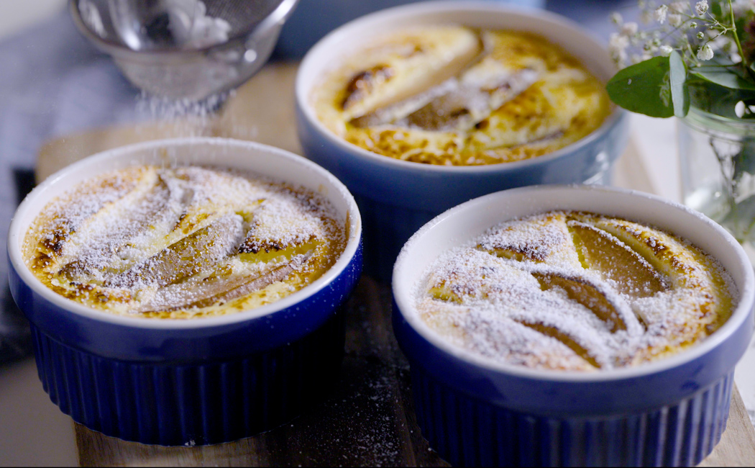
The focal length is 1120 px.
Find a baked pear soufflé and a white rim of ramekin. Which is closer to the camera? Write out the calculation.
Baked pear soufflé: pixel (181, 240), depth ≈ 33.9 cm
White rim of ramekin: pixel (195, 321), depth ≈ 30.2 cm
Comparison: 30.2 < 33.9
Closer to the camera: white rim of ramekin
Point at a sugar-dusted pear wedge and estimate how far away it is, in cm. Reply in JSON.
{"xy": [219, 288], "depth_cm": 32.6}
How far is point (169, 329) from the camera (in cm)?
30.0
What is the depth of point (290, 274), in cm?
32.9
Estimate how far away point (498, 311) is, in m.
0.312
